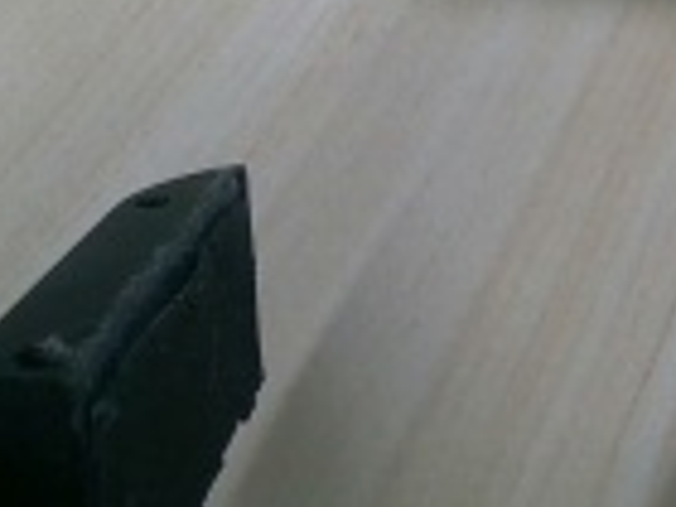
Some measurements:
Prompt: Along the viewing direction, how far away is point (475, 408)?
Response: 12.0 cm

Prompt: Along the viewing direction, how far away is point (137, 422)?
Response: 7.4 cm

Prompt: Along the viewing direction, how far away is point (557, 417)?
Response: 11.9 cm

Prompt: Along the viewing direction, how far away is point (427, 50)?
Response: 13.6 cm

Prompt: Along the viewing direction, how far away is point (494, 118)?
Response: 13.2 cm

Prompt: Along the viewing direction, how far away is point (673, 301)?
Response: 12.2 cm

